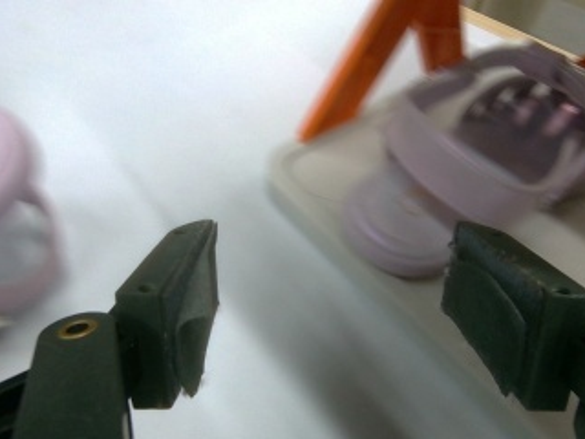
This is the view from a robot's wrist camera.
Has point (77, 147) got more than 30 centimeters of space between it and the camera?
nope
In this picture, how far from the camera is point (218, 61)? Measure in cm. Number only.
27.5
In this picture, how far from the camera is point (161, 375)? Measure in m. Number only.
0.070
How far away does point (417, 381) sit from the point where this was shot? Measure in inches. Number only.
5.8
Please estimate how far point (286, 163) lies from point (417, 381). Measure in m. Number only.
0.115
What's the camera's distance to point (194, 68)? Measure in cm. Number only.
26.8
